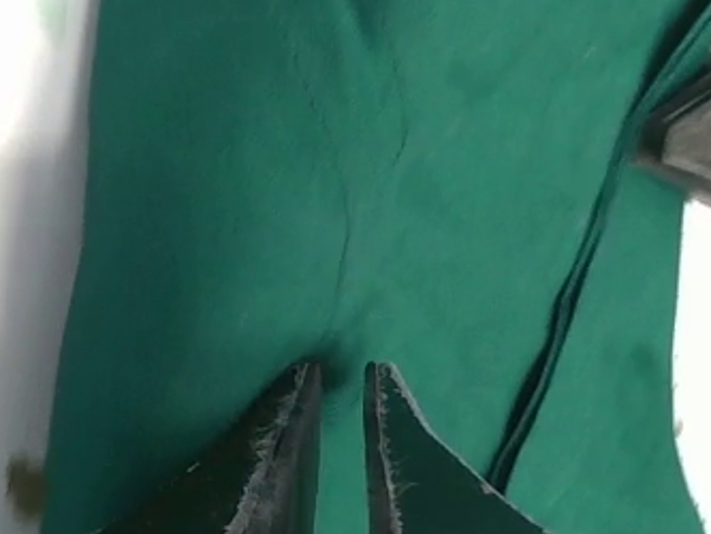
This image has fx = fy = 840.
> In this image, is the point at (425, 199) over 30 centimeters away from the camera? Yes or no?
No.
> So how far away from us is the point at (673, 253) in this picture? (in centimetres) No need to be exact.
The camera is separated from the point at (673, 253) by 31 centimeters.
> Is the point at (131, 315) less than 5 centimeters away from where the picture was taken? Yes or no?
No.
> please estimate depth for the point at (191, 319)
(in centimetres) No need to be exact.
From the lens, the point at (191, 319) is about 13 centimeters away.
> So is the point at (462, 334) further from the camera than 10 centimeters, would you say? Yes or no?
Yes.
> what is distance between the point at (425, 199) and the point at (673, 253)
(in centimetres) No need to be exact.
Taking depth into account, the point at (425, 199) and the point at (673, 253) are 17 centimeters apart.
